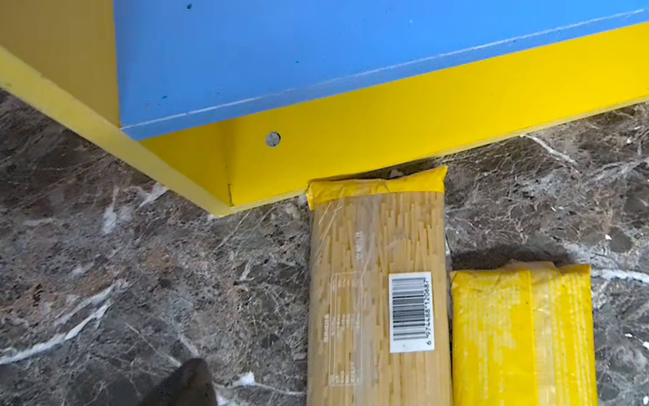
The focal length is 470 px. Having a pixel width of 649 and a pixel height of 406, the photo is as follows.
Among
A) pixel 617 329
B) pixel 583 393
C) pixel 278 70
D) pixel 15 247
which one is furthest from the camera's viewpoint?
pixel 15 247

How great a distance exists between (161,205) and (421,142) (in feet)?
0.560

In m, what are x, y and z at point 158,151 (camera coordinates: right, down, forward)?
(-0.069, -0.023, 0.229)

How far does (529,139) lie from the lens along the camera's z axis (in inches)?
12.45

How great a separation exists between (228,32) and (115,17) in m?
0.045

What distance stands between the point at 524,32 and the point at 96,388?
29.4 cm

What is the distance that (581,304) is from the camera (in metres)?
0.265

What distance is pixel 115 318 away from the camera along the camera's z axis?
1.084 feet

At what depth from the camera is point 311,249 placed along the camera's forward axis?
323 millimetres

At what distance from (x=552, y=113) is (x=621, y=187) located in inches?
2.71

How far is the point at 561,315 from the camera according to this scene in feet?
0.864

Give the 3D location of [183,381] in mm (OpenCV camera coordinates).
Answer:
(-23, 29, 101)

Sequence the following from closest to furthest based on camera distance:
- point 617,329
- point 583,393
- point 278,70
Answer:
1. point 278,70
2. point 583,393
3. point 617,329

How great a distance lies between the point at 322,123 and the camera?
0.328 meters

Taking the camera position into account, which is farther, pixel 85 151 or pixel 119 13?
pixel 85 151

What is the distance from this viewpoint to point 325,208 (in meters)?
0.305

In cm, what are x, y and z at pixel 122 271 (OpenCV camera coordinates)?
(-11.5, 3.4, 33.6)

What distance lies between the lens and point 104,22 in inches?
7.85

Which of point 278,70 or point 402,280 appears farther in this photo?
point 402,280

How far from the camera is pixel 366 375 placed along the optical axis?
0.894 ft

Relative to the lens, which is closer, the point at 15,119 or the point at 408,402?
the point at 408,402

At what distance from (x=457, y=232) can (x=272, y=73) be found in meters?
0.173

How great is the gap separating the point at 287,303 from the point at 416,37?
184 mm
